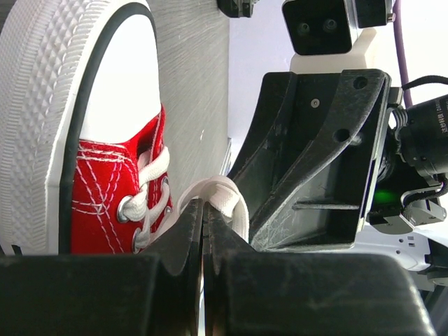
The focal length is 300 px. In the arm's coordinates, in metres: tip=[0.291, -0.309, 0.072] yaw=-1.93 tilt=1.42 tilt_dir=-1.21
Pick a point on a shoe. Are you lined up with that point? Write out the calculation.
Shoe: at (75, 154)
Where the gripper would land if it went straight down: (199, 205)
Gap right in the picture ≈ -0.065 m
Gap up in the picture ≈ 0.032 m
Picture right, in the arm's axes = (cos(yaw), sin(yaw)) = (cos(-1.93), sin(-1.93)) = (-0.352, -0.936)
Picture up, in the arm's axes = (-sin(yaw), cos(yaw)) = (0.936, -0.352)
Move = gap right × picture right + gap up × picture up = -0.065 × (-0.352, -0.936) + 0.032 × (0.936, -0.352) = (0.053, 0.050) m
Target = tip + move = (0.291, -0.309) + (0.053, 0.050) = (0.344, -0.259) m
Distance to move = √(0.053² + 0.050²) = 0.073 m
Lined up (within 0.02 m)? 0.073 ≥ 0.02, so no
